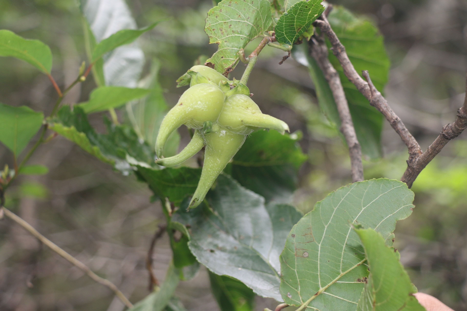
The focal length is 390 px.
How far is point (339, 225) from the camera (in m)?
0.130
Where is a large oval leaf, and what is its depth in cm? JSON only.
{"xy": [240, 235], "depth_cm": 16.9}
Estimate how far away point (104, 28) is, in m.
0.217
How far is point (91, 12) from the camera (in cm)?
20.9
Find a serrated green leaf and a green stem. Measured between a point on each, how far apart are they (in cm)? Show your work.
Serrated green leaf: at (361, 59), depth ≈ 19.7 cm
Green stem: at (27, 156), depth ≈ 19.8 cm
Difference in the image plane ≈ 17.8 cm
Depth difference = 19.8 − 19.7 = 0.1 cm
Straight-line distance = √(difference in the image plane² + depth difference²) = √(17.8² + 0.1²) = 17.8 cm
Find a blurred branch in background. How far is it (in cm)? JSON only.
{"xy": [339, 100], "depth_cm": 17.0}
